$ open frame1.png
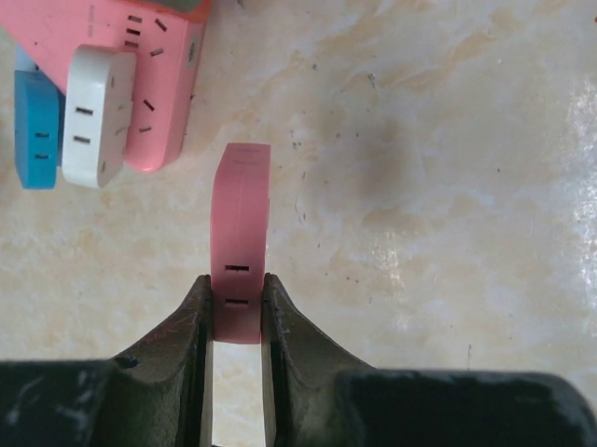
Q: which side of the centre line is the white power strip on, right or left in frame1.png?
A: left
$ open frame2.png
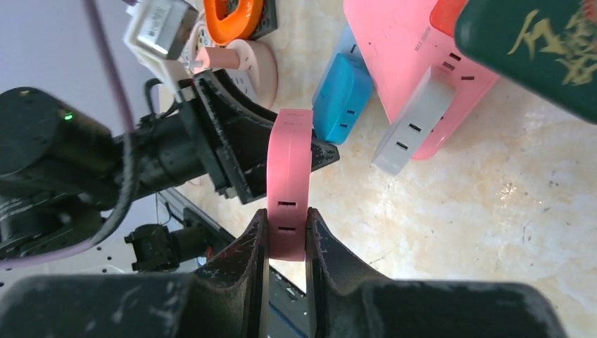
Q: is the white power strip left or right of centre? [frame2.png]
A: right
